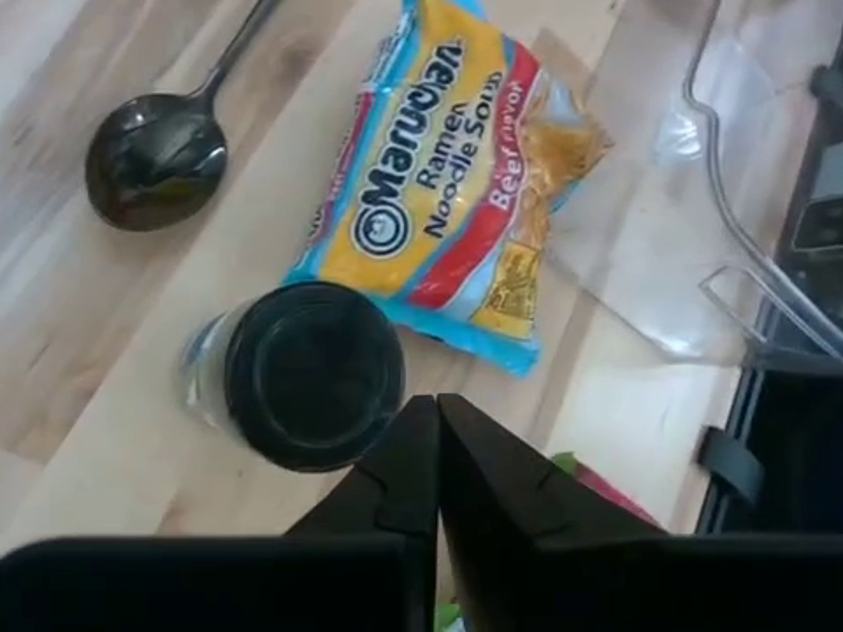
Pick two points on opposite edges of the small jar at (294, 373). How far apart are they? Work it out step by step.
Real size ≈ 4.2 cm
Edge pixels: (248, 447), (348, 288)
Size in pixels = sqrt((348 - 248)^2 + (447 - 288)^2) = 188 px
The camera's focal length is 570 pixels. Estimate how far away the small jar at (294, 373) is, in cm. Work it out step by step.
Depth = focal length * real size / size in pixels = 570 * 4.2 / 188 = 12.7 cm
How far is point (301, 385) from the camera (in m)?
0.13
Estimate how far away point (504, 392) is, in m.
0.28
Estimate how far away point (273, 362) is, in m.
0.13
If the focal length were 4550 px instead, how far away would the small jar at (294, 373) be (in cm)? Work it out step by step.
Depth = focal length * real size / size in pixels = 4550 * 4.2 / 188 = 101.6 cm
